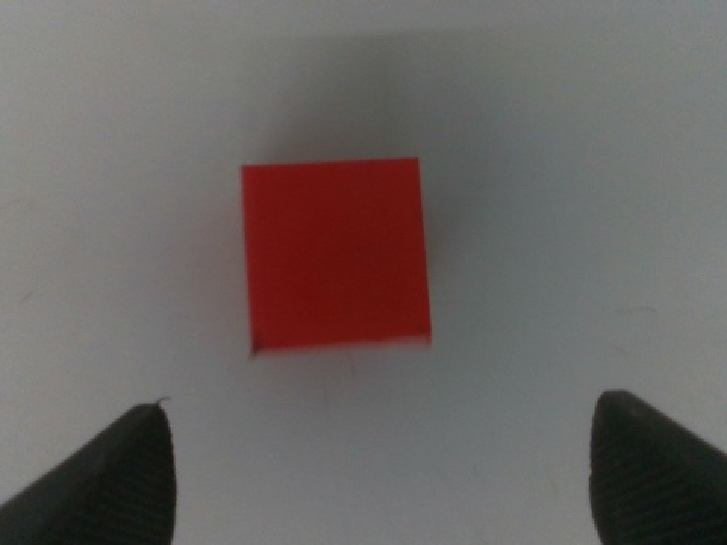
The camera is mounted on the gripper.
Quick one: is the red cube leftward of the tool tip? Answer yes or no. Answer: Yes.
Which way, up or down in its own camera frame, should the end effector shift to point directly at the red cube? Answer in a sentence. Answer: For the jaws to point directly at the red cube, the camera frame direction is up.
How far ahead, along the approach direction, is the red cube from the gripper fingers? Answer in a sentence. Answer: The red cube lies ahead of the gripper tips, along the gripper axis, by 7.9 cm.
